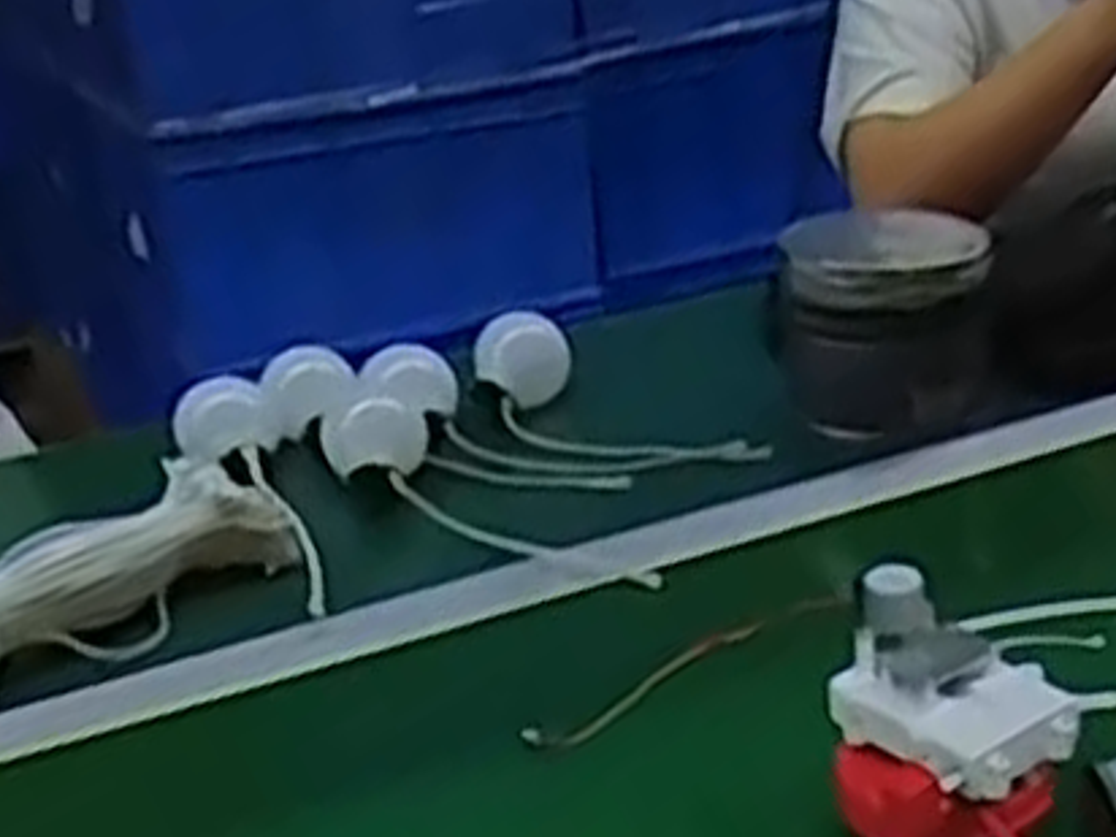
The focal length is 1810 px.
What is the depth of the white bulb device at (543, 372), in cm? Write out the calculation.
Endpoints: (498, 316), (749, 462)
Real span ≈ 17.5 cm
Span in pixels = √((749 - 498)² + (462 - 316)²) = 290 px
Distance = focal length · real span / span in pixels = 1810 · 17.5 / 290 = 109.2 cm
